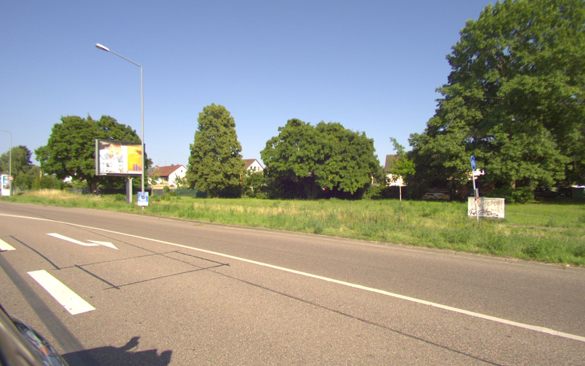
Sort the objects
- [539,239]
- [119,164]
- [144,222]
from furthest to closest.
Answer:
[119,164] → [144,222] → [539,239]

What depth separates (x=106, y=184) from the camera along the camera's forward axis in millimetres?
63126

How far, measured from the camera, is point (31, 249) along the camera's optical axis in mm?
7898

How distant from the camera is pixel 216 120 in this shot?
166 feet

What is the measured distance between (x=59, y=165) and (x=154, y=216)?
48.9 metres

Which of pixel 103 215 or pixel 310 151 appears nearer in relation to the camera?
pixel 103 215

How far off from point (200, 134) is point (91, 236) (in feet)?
137

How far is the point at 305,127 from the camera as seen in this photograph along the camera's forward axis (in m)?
40.9

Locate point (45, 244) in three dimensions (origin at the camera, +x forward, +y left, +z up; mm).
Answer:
(8635, 6780, -1642)

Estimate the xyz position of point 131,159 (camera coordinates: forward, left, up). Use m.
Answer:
(26.91, 13.72, 1.93)

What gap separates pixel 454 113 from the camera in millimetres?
33927

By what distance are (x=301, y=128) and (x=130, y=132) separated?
38.8 m

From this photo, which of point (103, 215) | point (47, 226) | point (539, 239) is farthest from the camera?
point (103, 215)

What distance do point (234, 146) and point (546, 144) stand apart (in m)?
38.8

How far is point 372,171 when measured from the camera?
131 feet

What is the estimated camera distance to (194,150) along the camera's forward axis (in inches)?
1882

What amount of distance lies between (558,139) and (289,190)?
114 ft

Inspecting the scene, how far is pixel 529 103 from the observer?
33.3 meters

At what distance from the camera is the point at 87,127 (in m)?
55.7

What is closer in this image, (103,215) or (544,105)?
(103,215)

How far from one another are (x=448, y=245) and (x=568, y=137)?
32500 millimetres

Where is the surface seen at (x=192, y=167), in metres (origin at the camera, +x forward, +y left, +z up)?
(49.53, 15.67, 2.37)

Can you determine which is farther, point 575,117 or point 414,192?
point 414,192
